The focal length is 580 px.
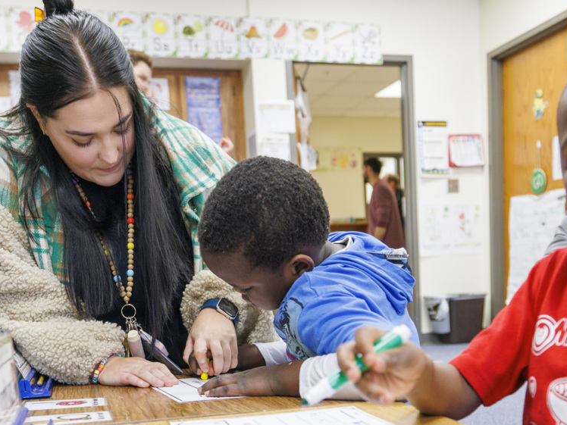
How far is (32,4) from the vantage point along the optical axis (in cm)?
329

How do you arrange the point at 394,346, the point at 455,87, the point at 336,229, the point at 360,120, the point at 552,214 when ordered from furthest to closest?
the point at 360,120 → the point at 336,229 → the point at 455,87 → the point at 552,214 → the point at 394,346

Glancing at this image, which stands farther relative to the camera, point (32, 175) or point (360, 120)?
point (360, 120)

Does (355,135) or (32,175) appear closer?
(32,175)

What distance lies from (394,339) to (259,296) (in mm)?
446

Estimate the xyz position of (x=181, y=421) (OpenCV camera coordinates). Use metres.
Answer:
(-0.11, 0.22, 0.60)

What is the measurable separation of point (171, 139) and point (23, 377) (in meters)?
0.49

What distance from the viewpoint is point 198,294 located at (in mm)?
1033

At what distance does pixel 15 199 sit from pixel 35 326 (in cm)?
24

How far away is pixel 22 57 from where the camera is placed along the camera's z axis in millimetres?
939

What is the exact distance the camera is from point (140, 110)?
3.43 ft

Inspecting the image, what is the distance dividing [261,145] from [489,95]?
1577 mm

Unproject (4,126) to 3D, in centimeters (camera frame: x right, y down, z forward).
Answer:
(-52, -16, 108)

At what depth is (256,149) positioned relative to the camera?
11.8ft

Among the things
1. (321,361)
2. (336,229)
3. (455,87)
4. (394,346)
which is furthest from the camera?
(336,229)

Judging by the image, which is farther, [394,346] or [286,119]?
[286,119]

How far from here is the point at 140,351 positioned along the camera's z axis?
1.00 meters

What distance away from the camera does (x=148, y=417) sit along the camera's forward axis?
2.10ft

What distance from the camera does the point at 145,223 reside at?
1.04m

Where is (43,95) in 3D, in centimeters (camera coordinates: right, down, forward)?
(-38, -19, 92)

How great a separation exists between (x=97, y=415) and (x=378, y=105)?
680 cm

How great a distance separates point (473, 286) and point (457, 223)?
0.46 metres

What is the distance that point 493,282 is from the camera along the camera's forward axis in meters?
3.87
